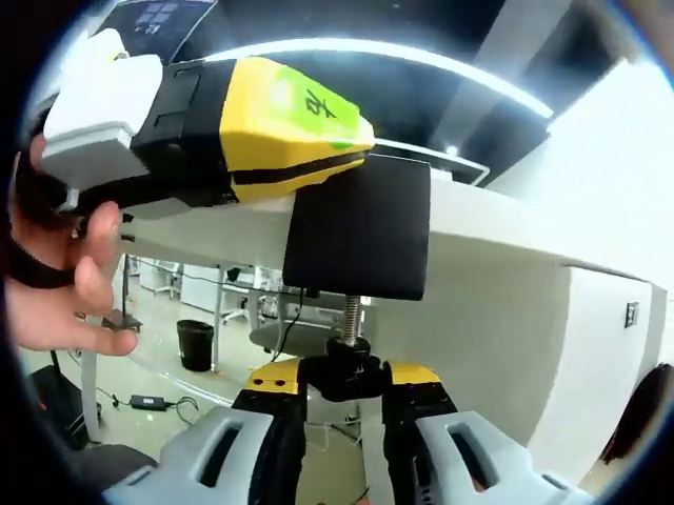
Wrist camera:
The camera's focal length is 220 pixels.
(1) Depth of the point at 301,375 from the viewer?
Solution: I'd say 8.8 cm.
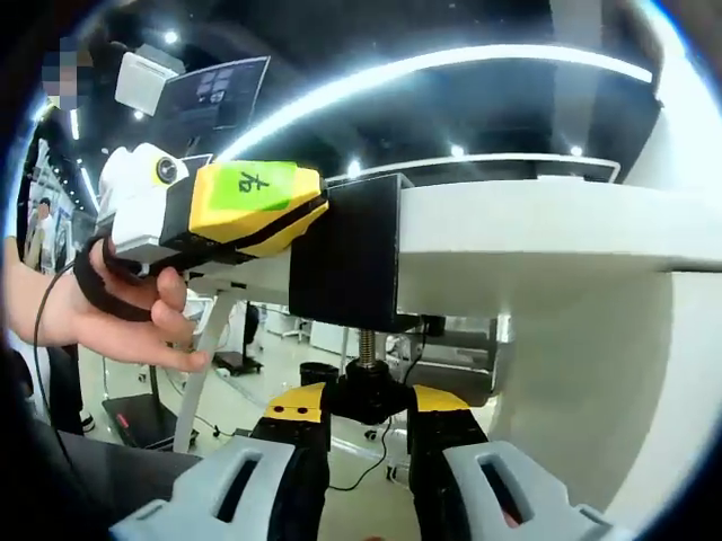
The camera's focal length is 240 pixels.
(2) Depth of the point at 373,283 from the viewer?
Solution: I'd say 7.6 cm.
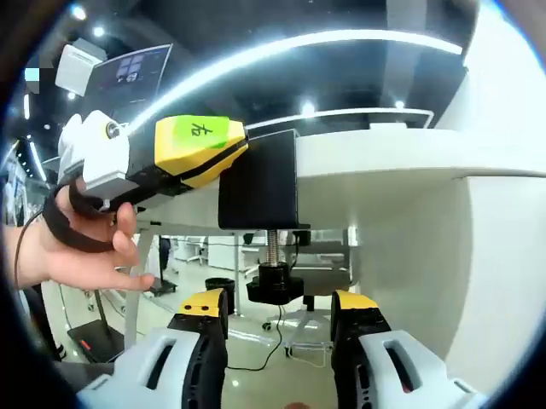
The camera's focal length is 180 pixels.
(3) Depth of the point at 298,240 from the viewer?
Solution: I'd say 64.5 cm.
